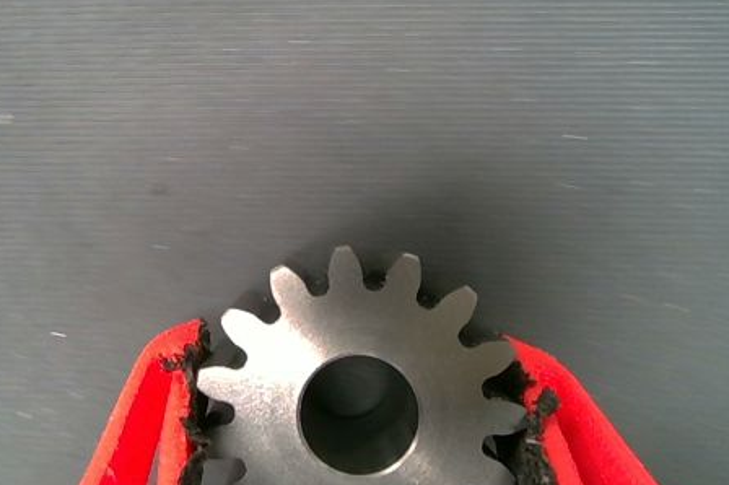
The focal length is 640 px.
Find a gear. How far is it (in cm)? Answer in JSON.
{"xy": [363, 420], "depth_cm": 9.1}
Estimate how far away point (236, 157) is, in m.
0.104
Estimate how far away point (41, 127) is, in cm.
10.5
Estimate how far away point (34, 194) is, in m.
0.105
